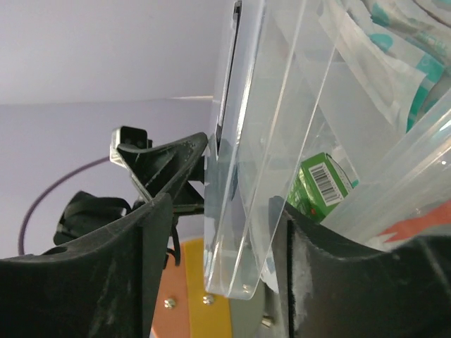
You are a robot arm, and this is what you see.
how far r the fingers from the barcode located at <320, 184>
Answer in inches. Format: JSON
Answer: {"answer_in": 2.0}
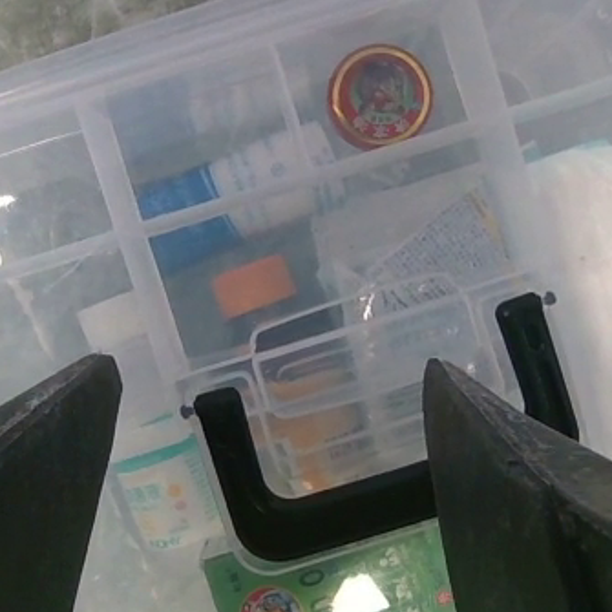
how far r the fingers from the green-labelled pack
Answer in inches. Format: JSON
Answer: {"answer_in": 2.1}
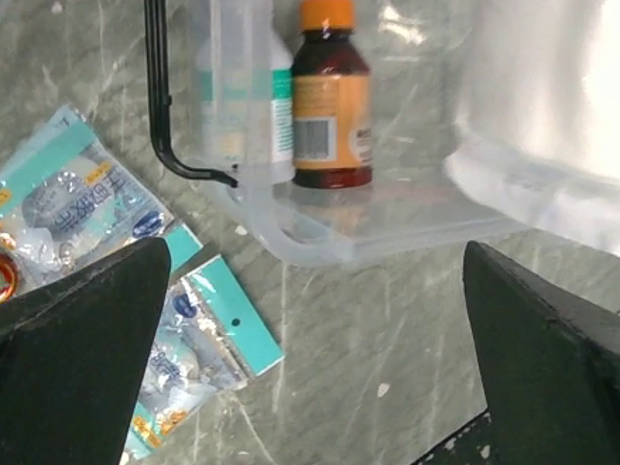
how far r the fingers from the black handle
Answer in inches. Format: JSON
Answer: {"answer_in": 7.0}
